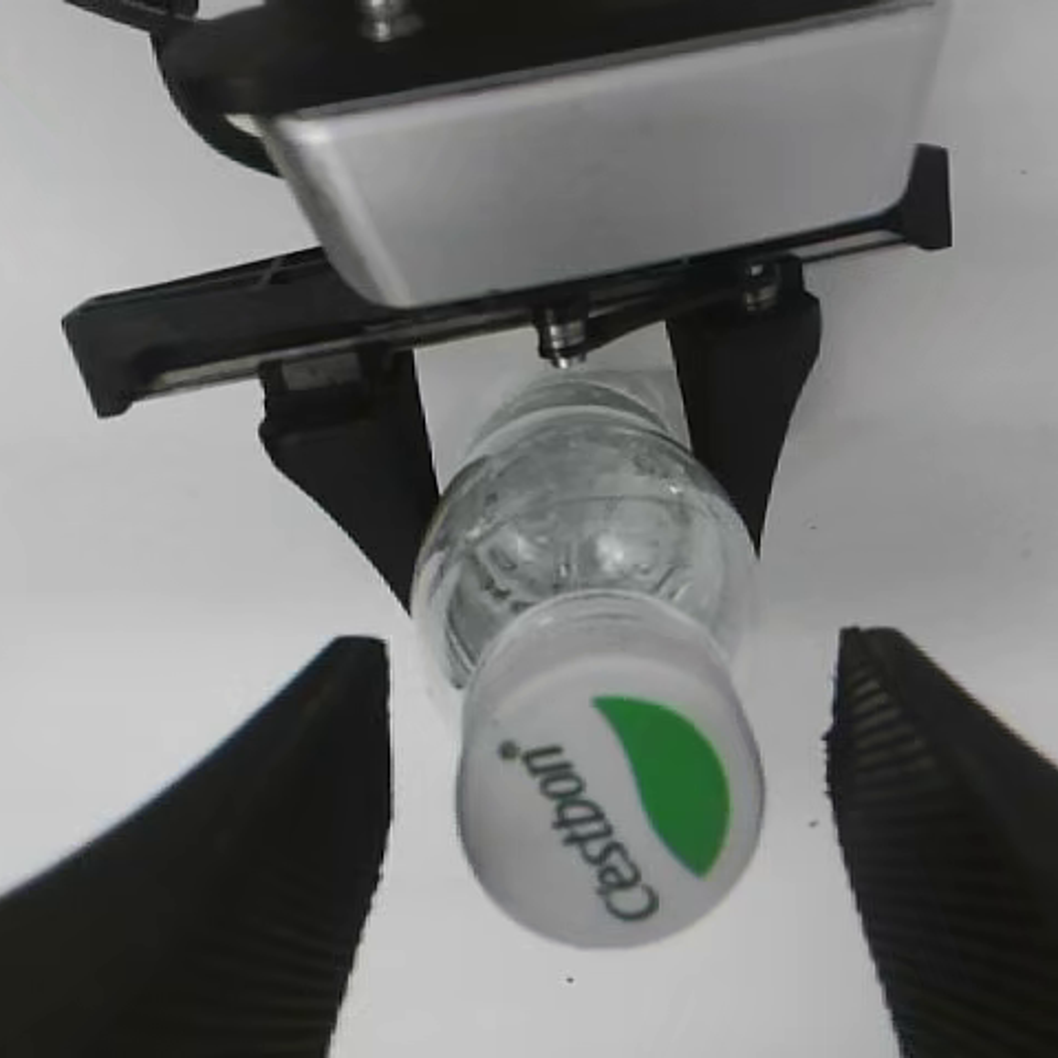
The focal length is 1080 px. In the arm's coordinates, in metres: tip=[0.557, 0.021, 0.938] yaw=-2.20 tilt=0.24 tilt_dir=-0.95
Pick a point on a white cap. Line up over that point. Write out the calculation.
White cap: pixel (609, 805)
Spot straight below the gripper: (618, 714)
Offset right in the image ≈ -0.002 m
Offset up in the image ≈ -0.002 m
Image right, in the arm's axes = (cos(yaw), sin(yaw)) = (cos(-2.20), sin(-2.20)) = (-0.589, -0.808)
Image up, in the arm's axes = (-sin(yaw), cos(yaw)) = (0.808, -0.589)
Move = offset right * image right + offset up * image up = -0.002 * (-0.589, -0.808) + (-0.002) * (0.808, -0.589) = (0.000, 0.003) m
Target = tip + move = (0.557, 0.021) + (0.000, 0.003) = (0.557, 0.024) m
Distance to move = sqrt(0.000^2 + 0.003^2) = 0.003 m
Already lined up (within 0.02 m)? 0.003 < 0.02, so yes
